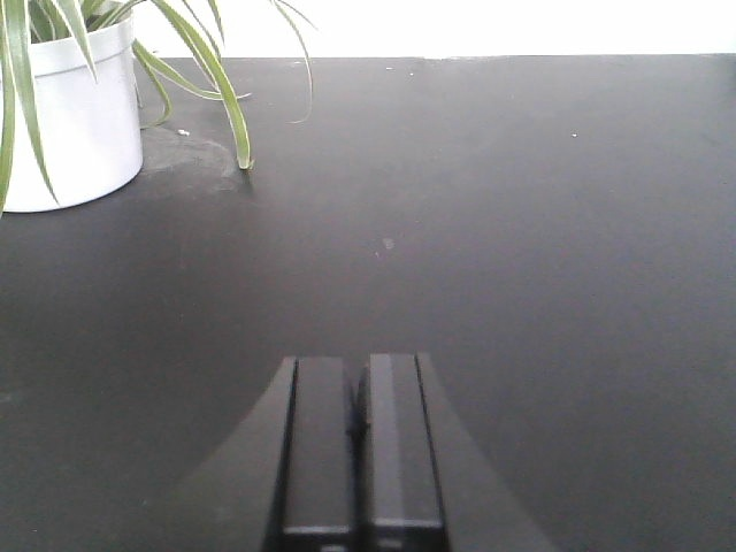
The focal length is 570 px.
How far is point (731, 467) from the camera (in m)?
0.254
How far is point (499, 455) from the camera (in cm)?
26.1
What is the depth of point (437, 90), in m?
0.677
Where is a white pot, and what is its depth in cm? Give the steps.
Location: (87, 117)
Endpoints: (62, 41), (75, 204)
Size in pixels = √((75 - 62)² + (204 - 41)²) = 164 px
Real size ≈ 12.6 cm
Distance from the camera = focal length × real size / size in pixels = 570 × 12.6 / 164 = 43.8 cm
